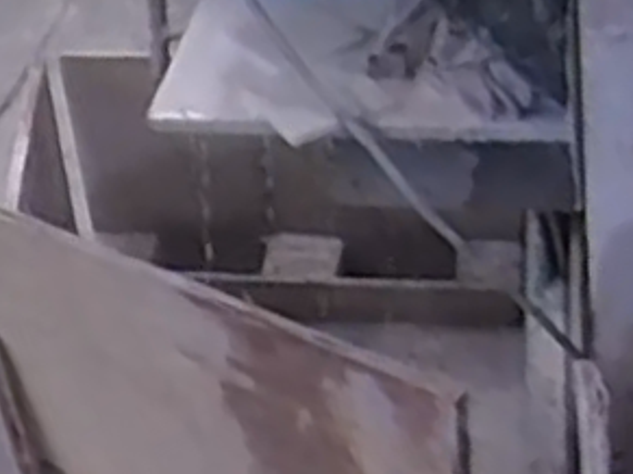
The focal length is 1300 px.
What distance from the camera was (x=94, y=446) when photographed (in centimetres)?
135.0

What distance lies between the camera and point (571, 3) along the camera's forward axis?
95.6cm

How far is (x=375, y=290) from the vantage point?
5.999ft

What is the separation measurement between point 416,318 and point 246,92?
789 mm

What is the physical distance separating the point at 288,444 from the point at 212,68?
34.6 cm

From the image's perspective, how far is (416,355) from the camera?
6.349 feet

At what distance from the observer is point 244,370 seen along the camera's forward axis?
110.3cm

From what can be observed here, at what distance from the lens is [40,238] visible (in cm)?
115.5

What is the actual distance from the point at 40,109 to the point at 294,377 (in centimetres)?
80.6

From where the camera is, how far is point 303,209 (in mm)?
1893

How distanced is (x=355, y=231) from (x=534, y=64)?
2.863 ft

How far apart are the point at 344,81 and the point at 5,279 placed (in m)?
0.39

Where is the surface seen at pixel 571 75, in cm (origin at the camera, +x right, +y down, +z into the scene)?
(18.8, -11.9, 98.1)

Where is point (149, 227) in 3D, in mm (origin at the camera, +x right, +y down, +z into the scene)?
(-253, -15, 1960)

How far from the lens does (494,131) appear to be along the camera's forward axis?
1.07 meters

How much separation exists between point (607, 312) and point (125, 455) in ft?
1.76

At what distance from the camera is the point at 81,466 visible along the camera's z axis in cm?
139.3

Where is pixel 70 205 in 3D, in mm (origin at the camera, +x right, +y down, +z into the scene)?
(-362, -46, 1906)
